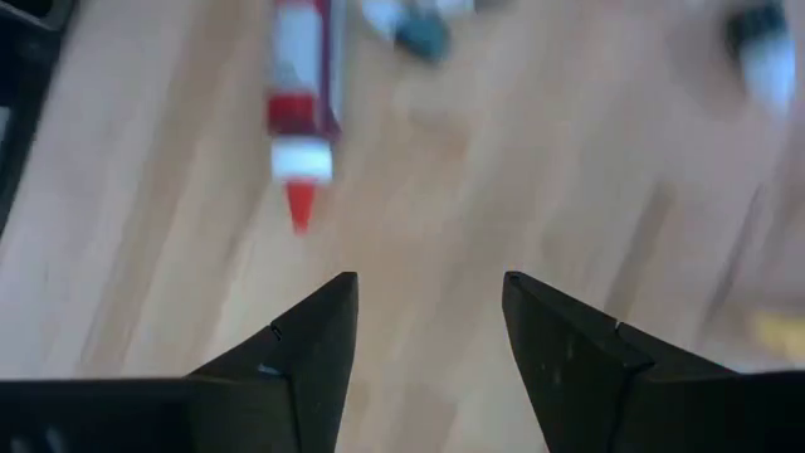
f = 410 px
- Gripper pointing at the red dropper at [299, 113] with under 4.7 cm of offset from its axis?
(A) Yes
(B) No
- (B) No
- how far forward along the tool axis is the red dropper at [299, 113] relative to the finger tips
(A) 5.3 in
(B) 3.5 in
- (B) 3.5 in
